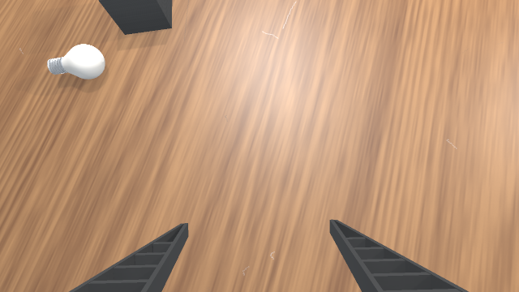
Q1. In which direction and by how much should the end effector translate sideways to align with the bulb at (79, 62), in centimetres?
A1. 14.9 centimetres to the left.

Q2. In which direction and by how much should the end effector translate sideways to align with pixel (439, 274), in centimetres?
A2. 12.1 centimetres to the right.

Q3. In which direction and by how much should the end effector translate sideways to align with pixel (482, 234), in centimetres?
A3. 15.3 centimetres to the right.

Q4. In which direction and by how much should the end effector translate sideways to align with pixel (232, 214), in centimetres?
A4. 1.9 centimetres to the left.

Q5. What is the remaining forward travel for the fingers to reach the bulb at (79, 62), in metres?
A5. 0.144 metres.

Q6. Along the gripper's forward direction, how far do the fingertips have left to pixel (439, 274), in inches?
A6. 2.6 inches.

